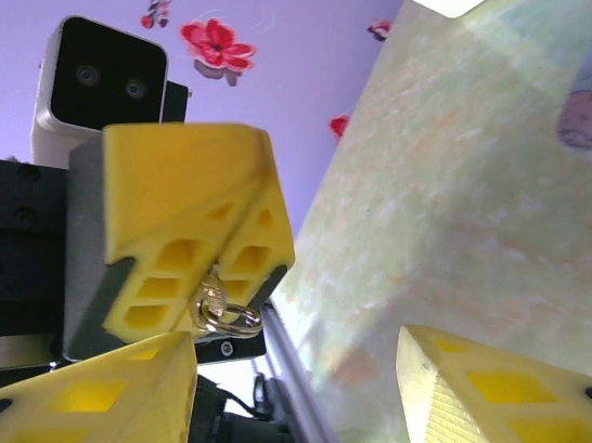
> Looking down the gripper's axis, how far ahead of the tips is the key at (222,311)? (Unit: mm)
19 millimeters
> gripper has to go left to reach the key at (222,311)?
yes
